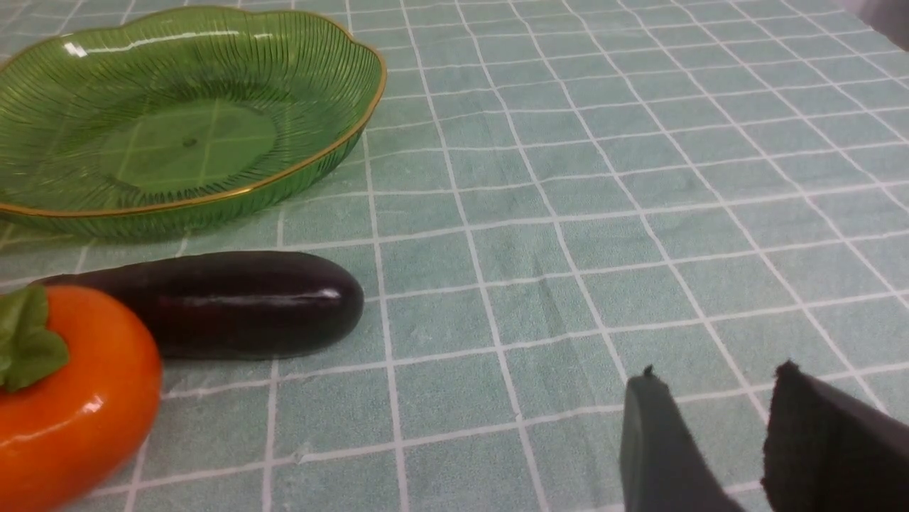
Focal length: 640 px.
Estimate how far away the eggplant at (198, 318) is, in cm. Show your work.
True span ≈ 4.3 cm
Opposite edges: (198, 255), (198, 359)
Apparent span = 359 - 255 = 104 px
Distance = focal length × true span / apparent span = 640 × 4.3 / 104 = 26.5 cm
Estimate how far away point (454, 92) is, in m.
0.461
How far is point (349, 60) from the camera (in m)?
0.434
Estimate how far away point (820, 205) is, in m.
0.363
